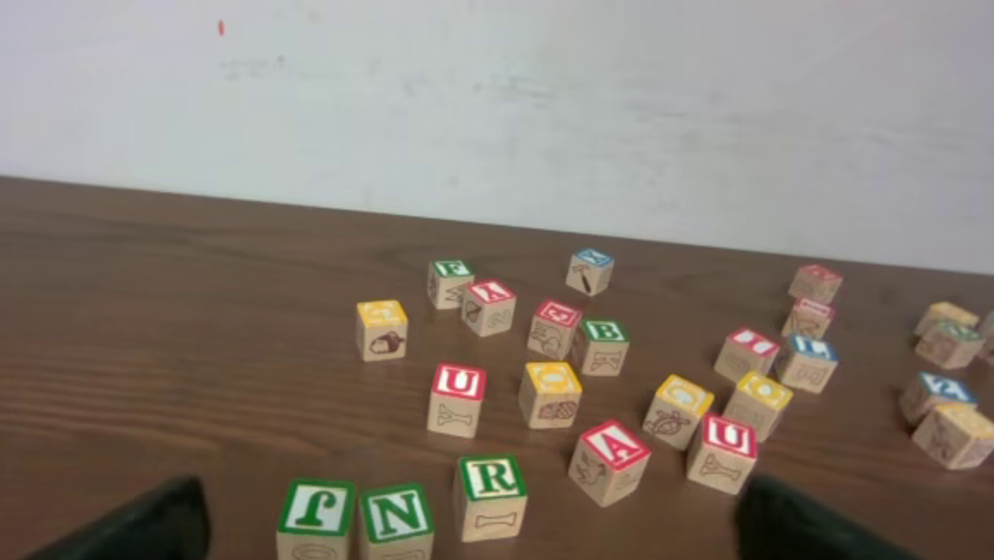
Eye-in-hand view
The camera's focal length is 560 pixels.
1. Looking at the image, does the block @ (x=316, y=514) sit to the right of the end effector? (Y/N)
N
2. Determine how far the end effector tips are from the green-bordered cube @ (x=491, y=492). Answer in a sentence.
From the end effector fingertips to the green-bordered cube @ (x=491, y=492) it is 18 centimeters.
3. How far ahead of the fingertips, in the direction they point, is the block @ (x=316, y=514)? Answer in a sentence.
Projected onto the approach axis, the distance from the fingertips to the block @ (x=316, y=514) comes to 11 centimeters.
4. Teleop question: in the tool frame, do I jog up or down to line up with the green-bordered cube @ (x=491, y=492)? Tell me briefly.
The gripper should go down.
